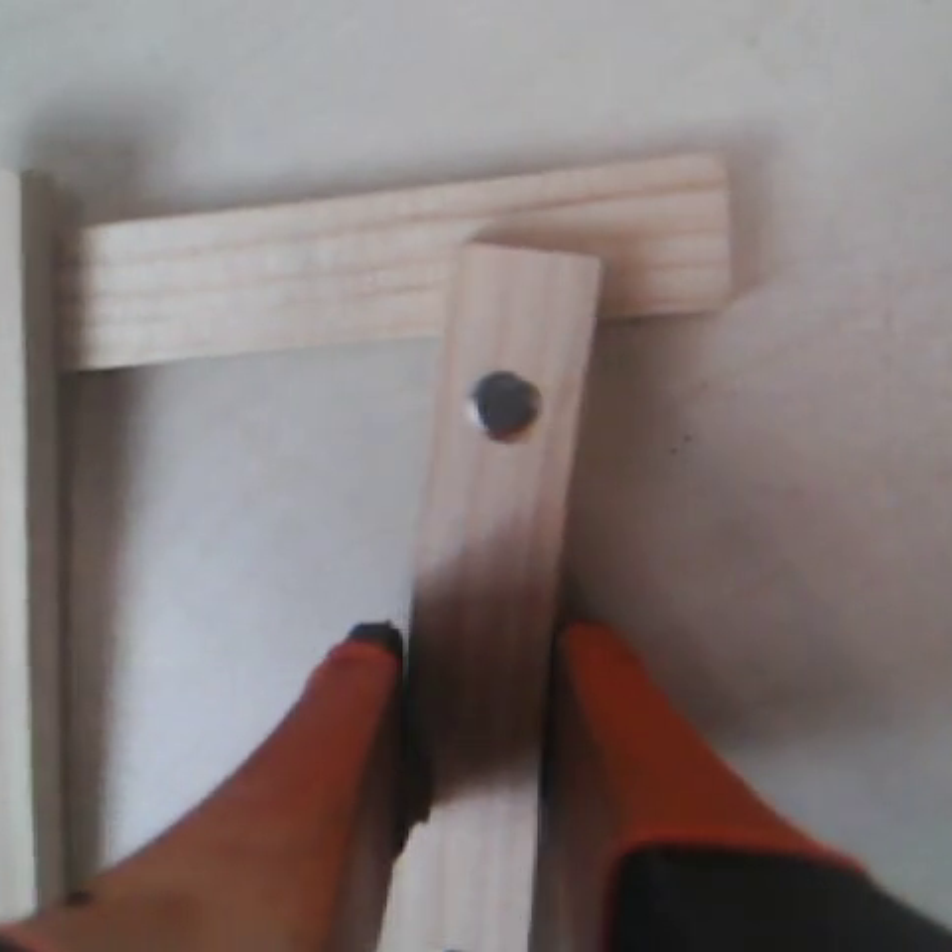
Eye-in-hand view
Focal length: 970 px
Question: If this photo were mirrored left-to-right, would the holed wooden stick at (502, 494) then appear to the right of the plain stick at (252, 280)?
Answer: No.

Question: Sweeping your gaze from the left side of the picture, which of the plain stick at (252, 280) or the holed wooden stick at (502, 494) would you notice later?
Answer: The holed wooden stick.

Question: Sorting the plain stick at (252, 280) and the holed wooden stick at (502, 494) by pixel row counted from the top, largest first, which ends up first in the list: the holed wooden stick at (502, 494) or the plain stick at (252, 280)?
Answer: The holed wooden stick.

